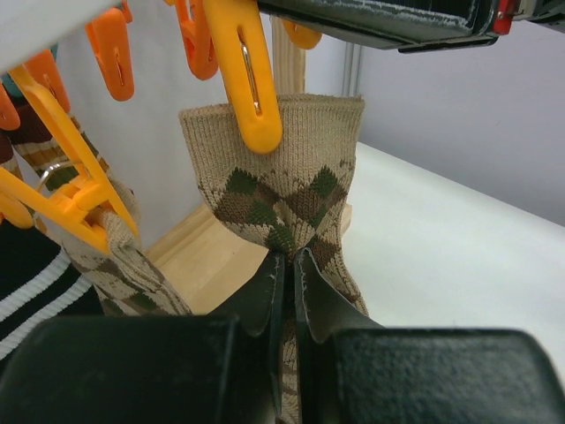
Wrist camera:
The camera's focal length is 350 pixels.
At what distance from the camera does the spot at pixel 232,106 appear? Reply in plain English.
It's 12.4 centimeters away.
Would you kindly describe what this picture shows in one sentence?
A dark gripper is holding a patterned knitted item that hangs from a clip, with more clips and fabric items to the left and a pale wall behind.
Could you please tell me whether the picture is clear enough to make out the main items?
Yes, the picture is reasonably sharp and evenly lit, so the main items are easy to make out.
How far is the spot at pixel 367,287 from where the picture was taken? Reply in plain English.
That's 55.4 centimeters.
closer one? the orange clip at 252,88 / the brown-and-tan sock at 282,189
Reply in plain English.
the orange clip
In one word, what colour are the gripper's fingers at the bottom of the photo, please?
Black
